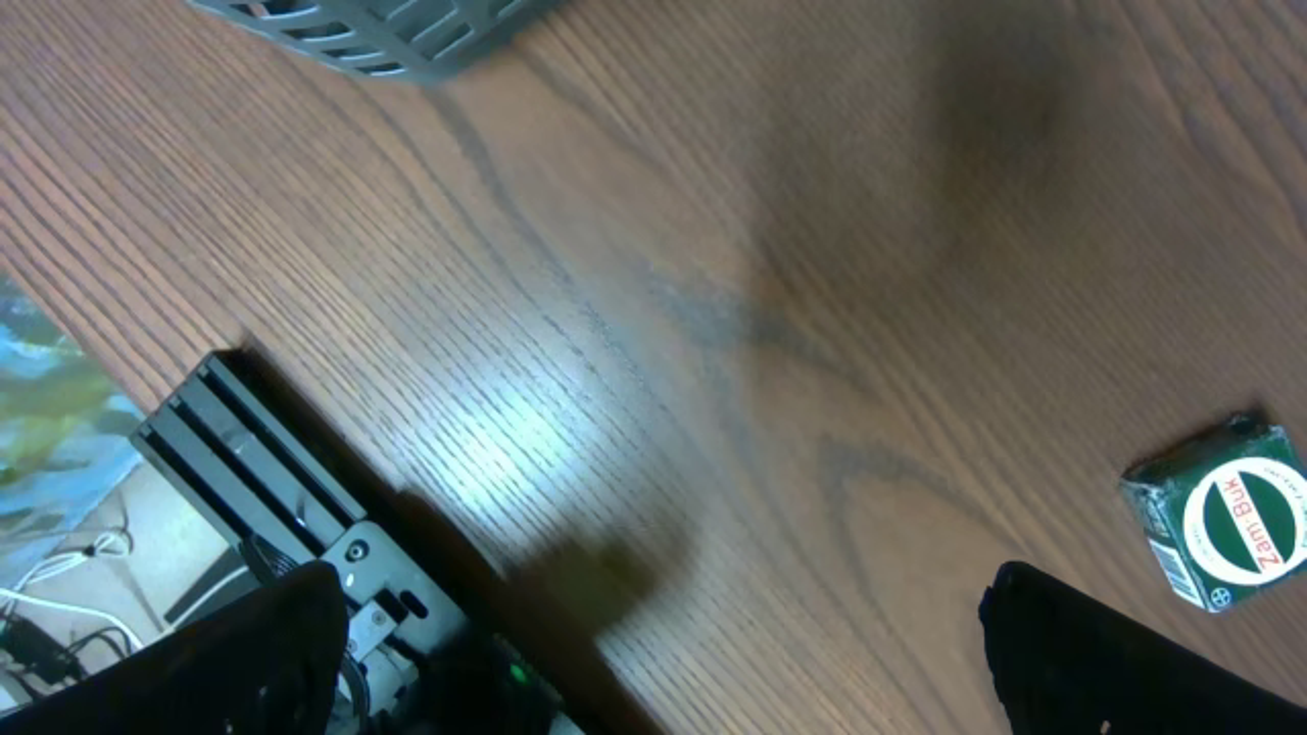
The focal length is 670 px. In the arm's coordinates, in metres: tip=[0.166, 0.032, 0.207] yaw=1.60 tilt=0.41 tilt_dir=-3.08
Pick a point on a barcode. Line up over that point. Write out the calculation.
Barcode: at (1169, 558)
Going straight down, the gripper lands at: (663, 415)
Offset right in the picture ≈ 0.230 m
Offset up in the picture ≈ -0.061 m
Picture right, in the arm's axes = (cos(yaw), sin(yaw)) = (cos(1.60), sin(1.60)) = (-0.029, 1.000)
Picture up, in the arm's axes = (-sin(yaw), cos(yaw)) = (-1.000, -0.029)
Move = offset right * picture right + offset up * picture up = 0.230 * (-0.029, 1.000) + (-0.061) * (-1.000, -0.029) = (0.054, 0.232) m
Target = tip + move = (0.166, 0.032) + (0.054, 0.232) = (0.220, 0.264) m
Distance to move = sqrt(0.054^2 + 0.232^2) = 0.238 m
Already lined up (within 0.02 m)? 0.238 >= 0.02, so no
